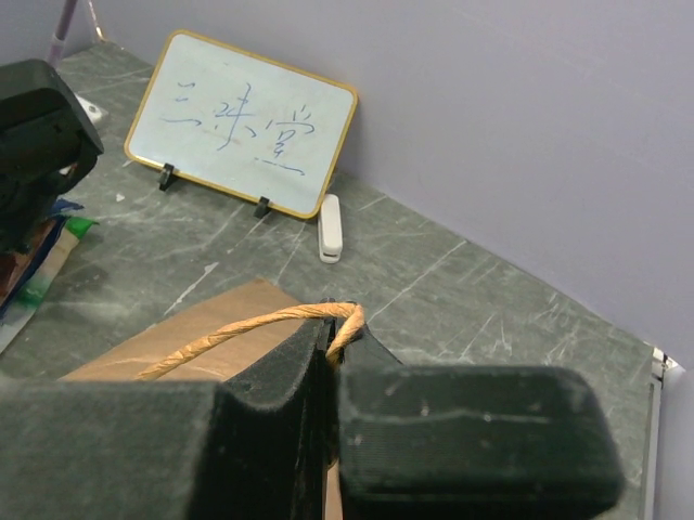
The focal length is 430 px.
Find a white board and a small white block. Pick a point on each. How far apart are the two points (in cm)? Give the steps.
White board: at (249, 127), depth ≈ 62.6 cm
Small white block: at (329, 219), depth ≈ 60.9 cm
Offset in the image plane ≈ 18.1 cm
Depth offset = 62.6 − 60.9 = 1.7 cm
Distance = √(offset in the image plane² + depth offset²) = √(18.1² + 1.7²) = 18.2 cm
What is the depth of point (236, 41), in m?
0.68
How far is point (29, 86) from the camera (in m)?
0.27
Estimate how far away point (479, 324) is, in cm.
60.3
